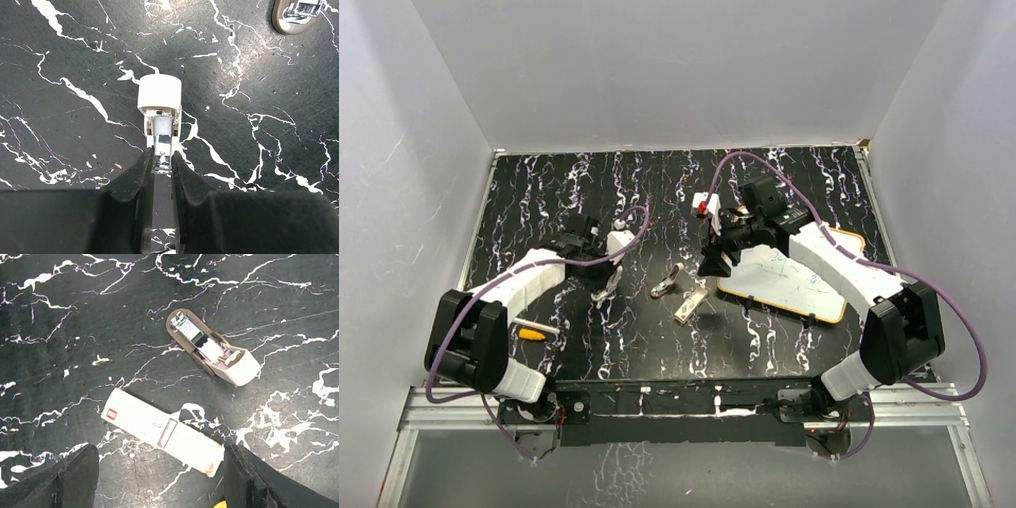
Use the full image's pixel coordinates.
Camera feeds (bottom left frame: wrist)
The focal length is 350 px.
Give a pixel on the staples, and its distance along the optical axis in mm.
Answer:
[161, 431], 286 mm

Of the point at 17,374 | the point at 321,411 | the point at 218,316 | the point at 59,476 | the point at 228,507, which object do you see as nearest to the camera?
the point at 59,476

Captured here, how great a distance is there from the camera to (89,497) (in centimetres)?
13.1

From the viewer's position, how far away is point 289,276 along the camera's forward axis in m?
0.308

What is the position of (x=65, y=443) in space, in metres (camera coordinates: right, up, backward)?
(-0.095, -0.057, -0.320)

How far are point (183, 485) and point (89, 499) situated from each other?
176 mm

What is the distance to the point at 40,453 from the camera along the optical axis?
32.3 cm

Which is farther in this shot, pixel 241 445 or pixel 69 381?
pixel 69 381

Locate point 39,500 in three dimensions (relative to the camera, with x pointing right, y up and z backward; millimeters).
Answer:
(-32, -29, -84)

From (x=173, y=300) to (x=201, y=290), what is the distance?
0.089ft

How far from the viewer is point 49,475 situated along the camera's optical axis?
0.335 ft

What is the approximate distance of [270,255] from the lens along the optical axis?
1.027 ft

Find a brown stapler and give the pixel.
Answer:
(213, 358)

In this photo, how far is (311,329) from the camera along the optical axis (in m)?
0.297

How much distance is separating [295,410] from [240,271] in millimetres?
131

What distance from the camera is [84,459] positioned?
4.89 inches

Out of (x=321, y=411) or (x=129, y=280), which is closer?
(x=321, y=411)

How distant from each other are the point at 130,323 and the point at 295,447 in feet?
0.595

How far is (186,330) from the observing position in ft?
0.978
